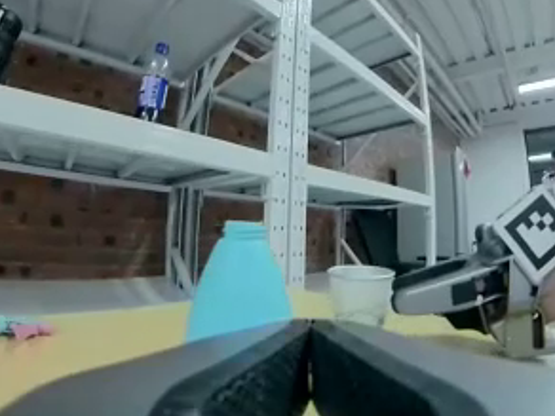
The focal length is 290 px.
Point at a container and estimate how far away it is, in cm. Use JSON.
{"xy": [242, 282], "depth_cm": 15.8}
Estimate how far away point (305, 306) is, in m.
0.45
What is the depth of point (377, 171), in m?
2.32
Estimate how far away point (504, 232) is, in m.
0.23
